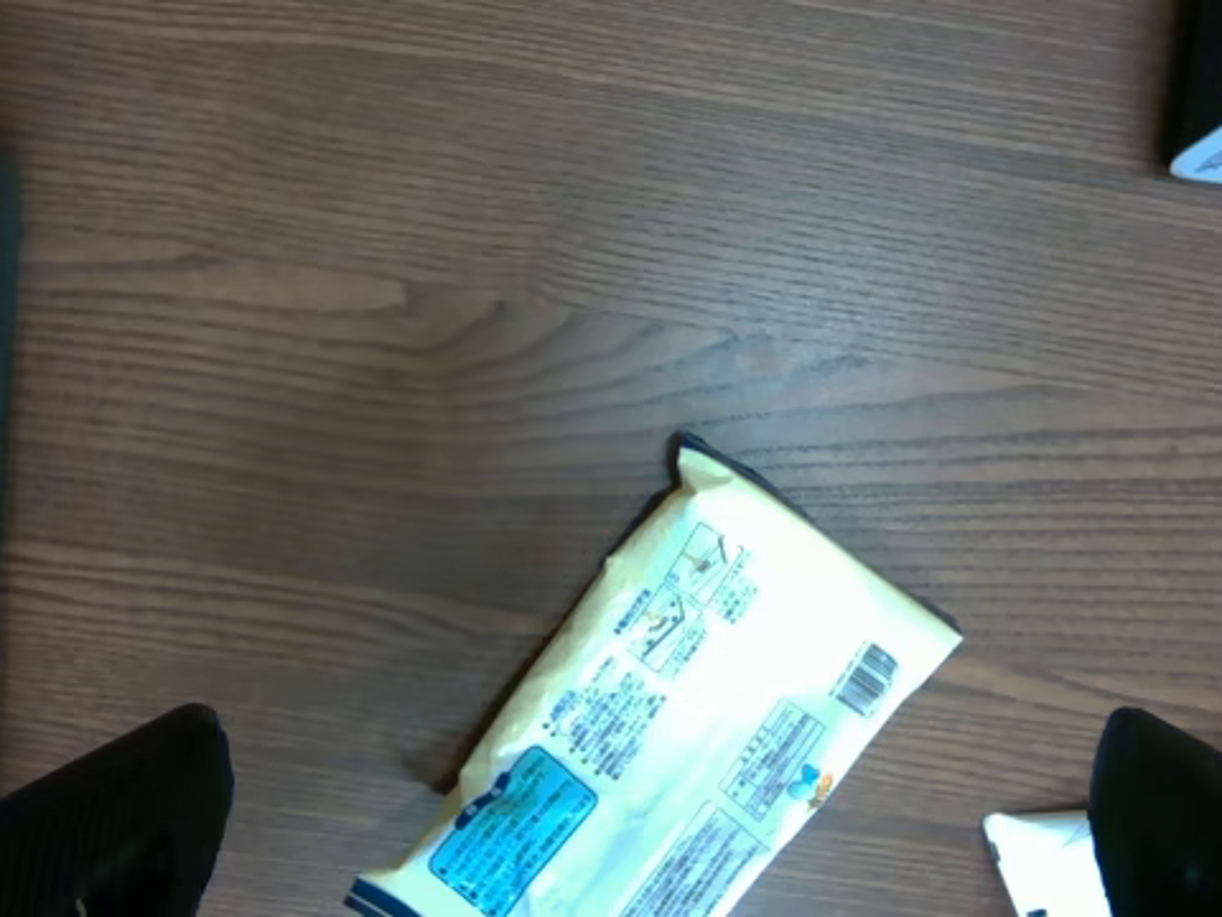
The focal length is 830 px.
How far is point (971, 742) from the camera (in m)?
0.356
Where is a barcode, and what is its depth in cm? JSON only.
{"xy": [866, 683], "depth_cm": 30.9}
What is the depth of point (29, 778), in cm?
33.6
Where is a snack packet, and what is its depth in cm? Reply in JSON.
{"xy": [737, 658], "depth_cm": 31.8}
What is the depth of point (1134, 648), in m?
0.357
